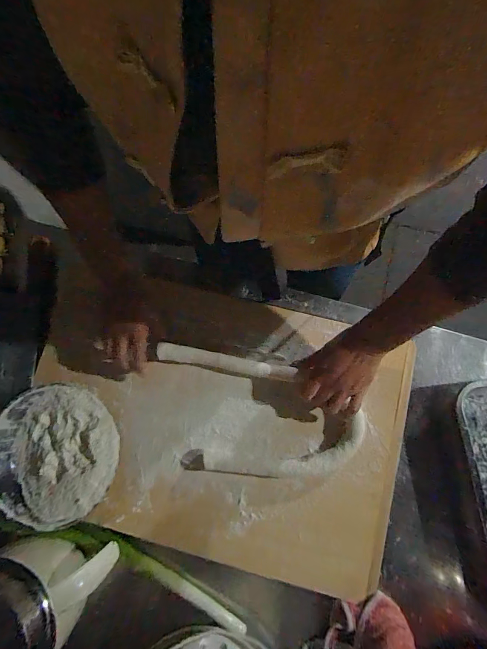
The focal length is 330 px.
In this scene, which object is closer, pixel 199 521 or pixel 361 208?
pixel 361 208

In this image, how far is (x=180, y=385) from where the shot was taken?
52.5cm

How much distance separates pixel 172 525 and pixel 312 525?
0.208m

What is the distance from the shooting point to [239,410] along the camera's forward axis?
524mm

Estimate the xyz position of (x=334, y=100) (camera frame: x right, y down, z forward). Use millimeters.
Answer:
(43, -106, 157)

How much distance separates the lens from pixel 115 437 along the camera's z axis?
50.6 centimetres

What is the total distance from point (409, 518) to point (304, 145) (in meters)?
0.556

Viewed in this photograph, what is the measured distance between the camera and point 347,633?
1.491ft

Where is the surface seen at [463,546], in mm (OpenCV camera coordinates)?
(326, 328, 492)

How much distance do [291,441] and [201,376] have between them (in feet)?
0.567

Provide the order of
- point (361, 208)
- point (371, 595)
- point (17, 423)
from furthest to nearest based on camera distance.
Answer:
point (17, 423)
point (371, 595)
point (361, 208)

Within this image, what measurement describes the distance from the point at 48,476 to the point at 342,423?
0.447 meters

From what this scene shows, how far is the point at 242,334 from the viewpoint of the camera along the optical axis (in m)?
0.555

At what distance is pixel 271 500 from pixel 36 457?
366 millimetres

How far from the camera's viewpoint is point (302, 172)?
19.0 cm

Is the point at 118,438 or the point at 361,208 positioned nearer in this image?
the point at 361,208

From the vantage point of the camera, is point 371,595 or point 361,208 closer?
point 361,208

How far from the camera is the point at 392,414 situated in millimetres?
513

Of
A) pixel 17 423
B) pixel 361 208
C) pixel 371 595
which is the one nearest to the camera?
pixel 361 208

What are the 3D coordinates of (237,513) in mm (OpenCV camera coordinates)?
(-9, 281, 494)

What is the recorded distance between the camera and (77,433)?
50.4cm

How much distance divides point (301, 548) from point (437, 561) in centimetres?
20.0

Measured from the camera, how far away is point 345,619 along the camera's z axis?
46.1 cm
